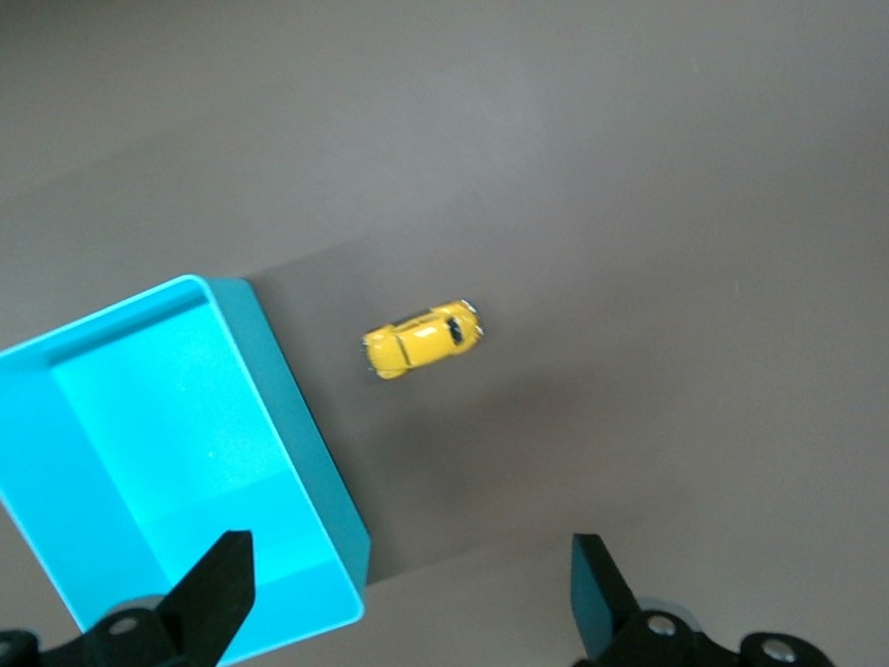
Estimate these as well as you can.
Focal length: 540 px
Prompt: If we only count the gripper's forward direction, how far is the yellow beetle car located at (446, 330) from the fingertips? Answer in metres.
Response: Approximately 0.291 m.

